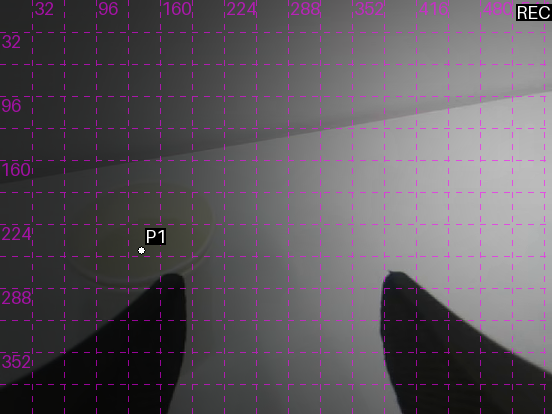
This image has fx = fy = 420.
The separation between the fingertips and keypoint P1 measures 120 mm.
